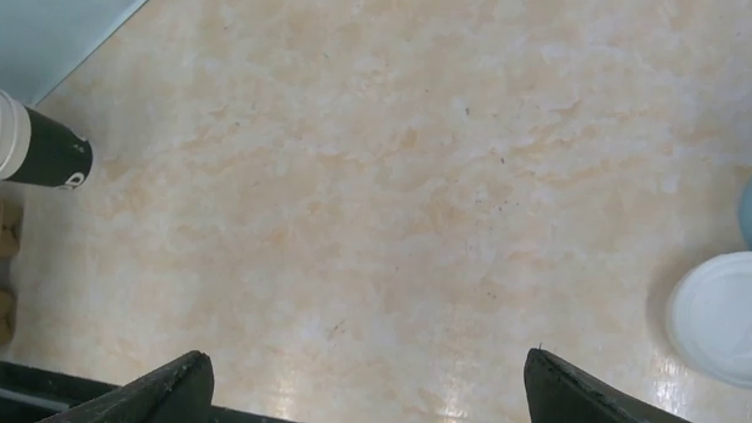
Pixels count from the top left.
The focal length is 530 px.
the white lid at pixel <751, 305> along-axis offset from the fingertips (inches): 5
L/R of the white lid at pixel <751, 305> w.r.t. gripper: right
